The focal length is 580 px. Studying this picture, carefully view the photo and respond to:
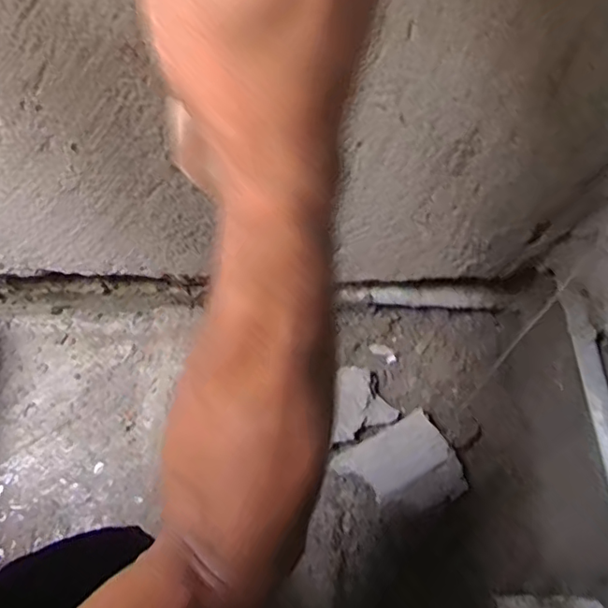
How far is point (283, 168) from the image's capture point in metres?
0.19

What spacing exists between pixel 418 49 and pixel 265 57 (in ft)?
0.88

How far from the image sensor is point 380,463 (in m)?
0.68

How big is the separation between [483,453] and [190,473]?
1.731 feet

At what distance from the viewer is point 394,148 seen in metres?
0.48

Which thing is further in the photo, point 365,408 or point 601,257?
point 365,408

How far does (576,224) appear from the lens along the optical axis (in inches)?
22.95

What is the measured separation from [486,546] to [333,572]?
6.95 inches

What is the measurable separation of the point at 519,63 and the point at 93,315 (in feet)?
2.12

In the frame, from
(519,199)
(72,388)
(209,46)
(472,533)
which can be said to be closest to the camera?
(209,46)

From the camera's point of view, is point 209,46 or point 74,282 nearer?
point 209,46

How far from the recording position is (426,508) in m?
0.68

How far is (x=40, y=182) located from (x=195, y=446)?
36.4 cm

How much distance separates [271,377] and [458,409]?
1.764 feet

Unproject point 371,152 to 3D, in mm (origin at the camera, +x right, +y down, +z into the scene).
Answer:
(57, -127, 483)

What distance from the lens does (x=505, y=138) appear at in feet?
1.55

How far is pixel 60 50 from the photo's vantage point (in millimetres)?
403

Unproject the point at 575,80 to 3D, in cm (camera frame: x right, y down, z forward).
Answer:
(19.5, -16.0, 41.5)

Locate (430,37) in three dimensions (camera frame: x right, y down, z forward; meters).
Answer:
(0.085, -0.179, 0.390)

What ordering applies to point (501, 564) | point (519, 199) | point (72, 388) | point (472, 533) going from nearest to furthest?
point (519, 199) → point (501, 564) → point (472, 533) → point (72, 388)

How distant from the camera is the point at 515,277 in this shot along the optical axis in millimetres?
710

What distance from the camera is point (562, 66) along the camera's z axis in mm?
406

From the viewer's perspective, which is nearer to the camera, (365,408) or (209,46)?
(209,46)
